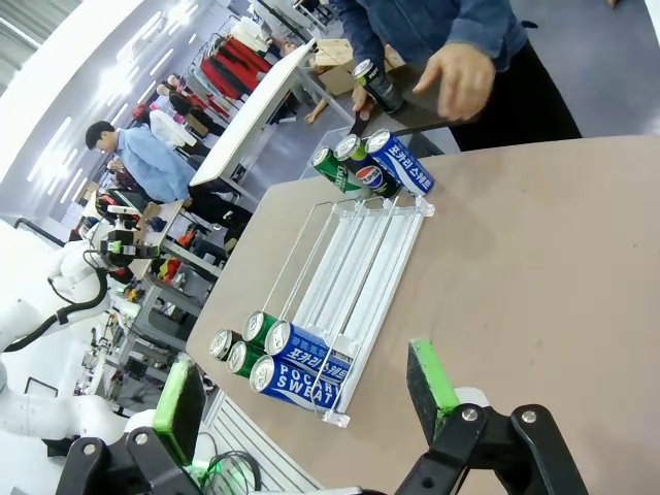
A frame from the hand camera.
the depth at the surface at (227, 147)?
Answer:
215.2 cm
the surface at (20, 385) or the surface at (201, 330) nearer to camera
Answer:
the surface at (201, 330)
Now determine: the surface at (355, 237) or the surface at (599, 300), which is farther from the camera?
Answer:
the surface at (355, 237)
